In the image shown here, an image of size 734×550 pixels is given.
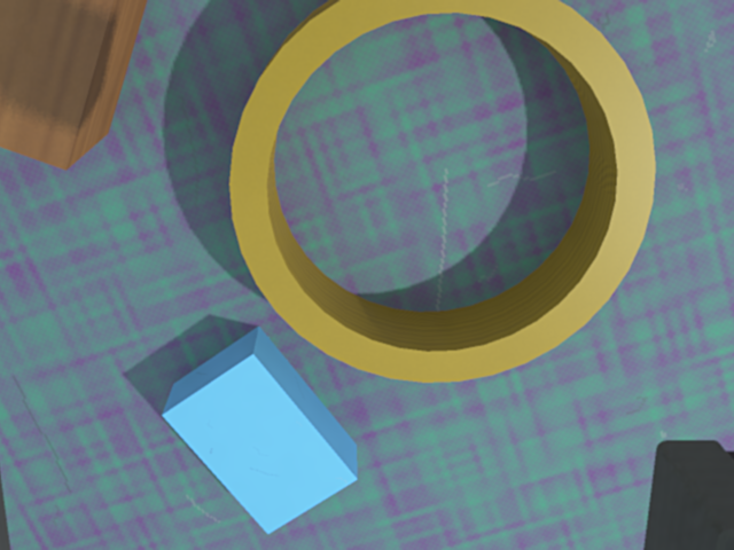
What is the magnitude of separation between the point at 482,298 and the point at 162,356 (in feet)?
0.277

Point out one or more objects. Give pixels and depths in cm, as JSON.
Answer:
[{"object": "block", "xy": [18, 71], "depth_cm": 17.8}]

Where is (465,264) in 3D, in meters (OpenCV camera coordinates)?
(0.025, -0.003, 0.233)

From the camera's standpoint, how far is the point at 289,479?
0.235 metres

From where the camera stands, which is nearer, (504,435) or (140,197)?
(140,197)

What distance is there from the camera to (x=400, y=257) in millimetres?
232

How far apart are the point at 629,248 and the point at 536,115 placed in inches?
1.53

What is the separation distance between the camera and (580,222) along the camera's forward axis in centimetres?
22.4

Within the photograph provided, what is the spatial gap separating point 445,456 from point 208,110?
0.112m

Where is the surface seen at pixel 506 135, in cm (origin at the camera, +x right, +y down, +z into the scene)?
(3.3, -3.3, 22.2)

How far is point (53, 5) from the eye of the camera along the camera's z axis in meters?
0.174

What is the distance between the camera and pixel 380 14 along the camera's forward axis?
188mm

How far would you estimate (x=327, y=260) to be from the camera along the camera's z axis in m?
0.232

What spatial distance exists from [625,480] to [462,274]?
0.077 meters

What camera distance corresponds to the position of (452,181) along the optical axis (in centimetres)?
22.6

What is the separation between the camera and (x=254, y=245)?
20.5cm
